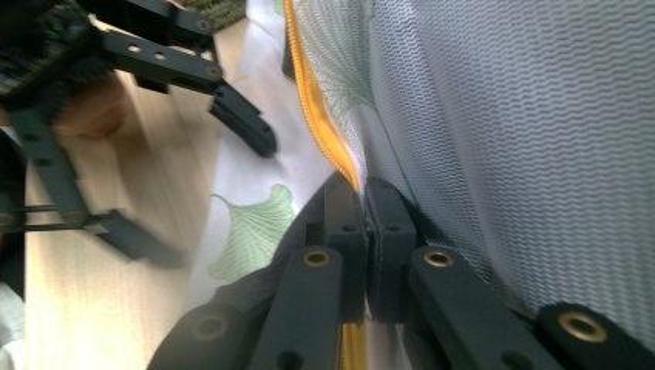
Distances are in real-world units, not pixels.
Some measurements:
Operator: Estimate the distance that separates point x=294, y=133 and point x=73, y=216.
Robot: The distance is about 11 cm.
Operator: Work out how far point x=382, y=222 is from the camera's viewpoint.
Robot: That's 8 cm.
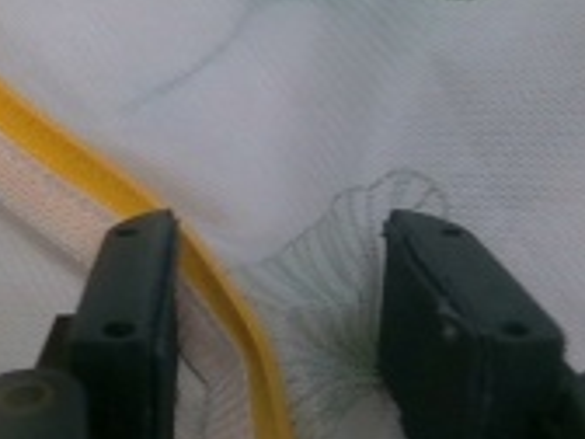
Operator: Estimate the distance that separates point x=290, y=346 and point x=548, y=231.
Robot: The distance is about 5 cm.
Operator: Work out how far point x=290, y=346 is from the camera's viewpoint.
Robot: That's 9 cm.
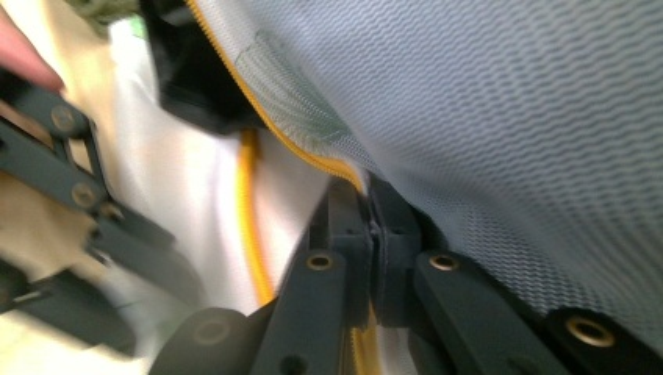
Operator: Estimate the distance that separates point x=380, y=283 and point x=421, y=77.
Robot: The distance is about 5 cm.
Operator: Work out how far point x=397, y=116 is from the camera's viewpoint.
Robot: That's 8 cm.
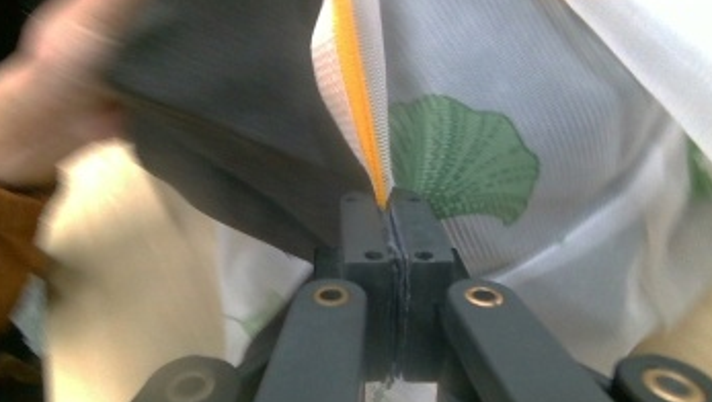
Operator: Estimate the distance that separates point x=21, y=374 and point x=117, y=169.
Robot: The distance is about 19 cm.
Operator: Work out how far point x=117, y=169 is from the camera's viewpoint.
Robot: That's 42 cm.
